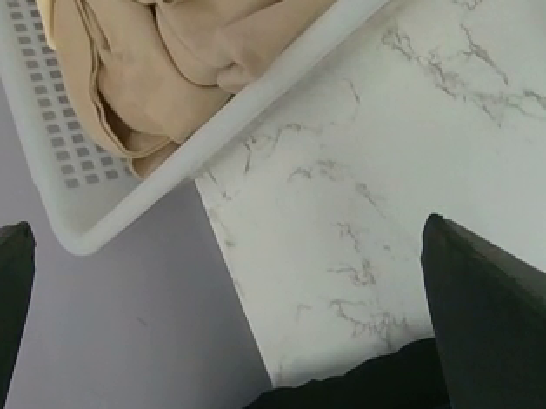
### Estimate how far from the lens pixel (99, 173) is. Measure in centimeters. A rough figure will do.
roughly 45 cm

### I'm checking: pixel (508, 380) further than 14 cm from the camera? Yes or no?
no

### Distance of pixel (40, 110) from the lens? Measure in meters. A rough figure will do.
roughly 0.45 m

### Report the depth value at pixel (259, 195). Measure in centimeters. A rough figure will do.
roughly 45 cm

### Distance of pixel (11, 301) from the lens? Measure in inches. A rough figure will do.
roughly 5 in

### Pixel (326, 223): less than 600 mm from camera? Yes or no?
yes

